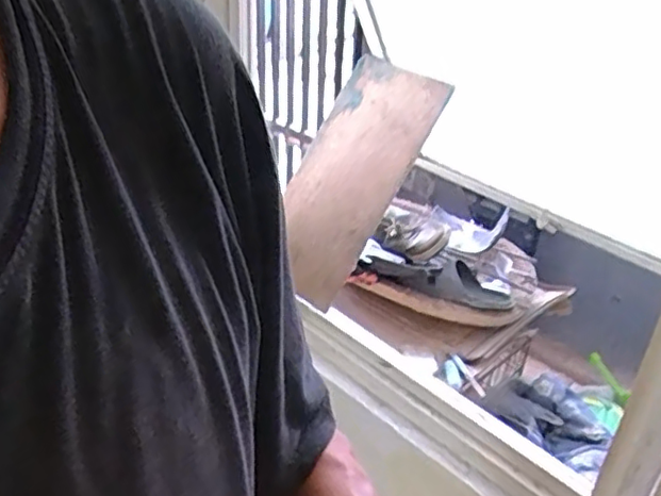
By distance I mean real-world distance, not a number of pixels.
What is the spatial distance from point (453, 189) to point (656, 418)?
131.2 centimetres

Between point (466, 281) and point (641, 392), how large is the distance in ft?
2.061

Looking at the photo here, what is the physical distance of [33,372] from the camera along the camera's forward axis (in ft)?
0.632

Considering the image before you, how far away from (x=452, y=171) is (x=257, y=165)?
4.087ft

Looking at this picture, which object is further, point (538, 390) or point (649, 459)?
point (538, 390)

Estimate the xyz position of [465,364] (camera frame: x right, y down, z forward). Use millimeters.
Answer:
(267, 230, 1315)

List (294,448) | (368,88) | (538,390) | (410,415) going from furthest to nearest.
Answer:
(538,390), (368,88), (410,415), (294,448)

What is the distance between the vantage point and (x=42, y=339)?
0.196 m

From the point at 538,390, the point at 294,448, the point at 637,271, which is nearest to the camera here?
the point at 294,448

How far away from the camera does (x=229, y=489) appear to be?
10.12 inches

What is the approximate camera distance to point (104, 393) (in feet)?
0.687

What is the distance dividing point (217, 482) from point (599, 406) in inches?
56.57

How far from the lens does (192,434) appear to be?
0.237m

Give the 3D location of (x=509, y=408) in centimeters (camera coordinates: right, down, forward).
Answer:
(36.2, 32.4, 134.7)

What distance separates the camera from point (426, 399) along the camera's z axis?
1.051 m

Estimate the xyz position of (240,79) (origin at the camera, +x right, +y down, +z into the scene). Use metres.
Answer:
(-0.038, -0.071, 0.281)

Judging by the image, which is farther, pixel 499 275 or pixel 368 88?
pixel 499 275

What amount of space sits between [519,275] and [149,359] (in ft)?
4.257

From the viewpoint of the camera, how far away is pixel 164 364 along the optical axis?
0.751 feet

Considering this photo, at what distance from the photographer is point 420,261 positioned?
4.564 feet

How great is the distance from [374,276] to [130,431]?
1.173 m

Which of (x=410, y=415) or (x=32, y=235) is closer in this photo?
(x=32, y=235)

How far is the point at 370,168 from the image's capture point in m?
1.245
